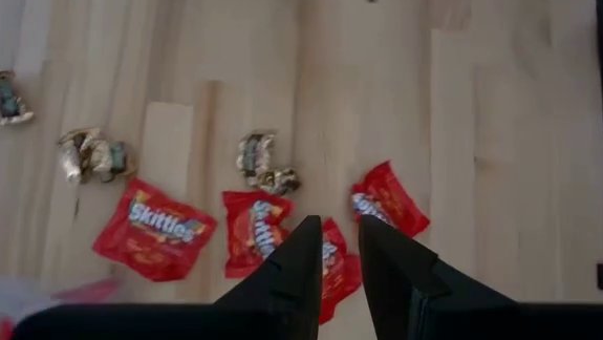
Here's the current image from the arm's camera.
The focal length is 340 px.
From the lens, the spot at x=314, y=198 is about 31.7 cm away.
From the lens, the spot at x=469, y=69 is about 35.0 cm away.
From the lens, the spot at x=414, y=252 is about 7.7 cm away.
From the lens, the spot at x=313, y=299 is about 7.5 cm away.
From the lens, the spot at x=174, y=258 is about 29.1 cm away.
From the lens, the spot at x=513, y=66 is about 35.6 cm away.
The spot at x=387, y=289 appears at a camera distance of 7.7 cm.
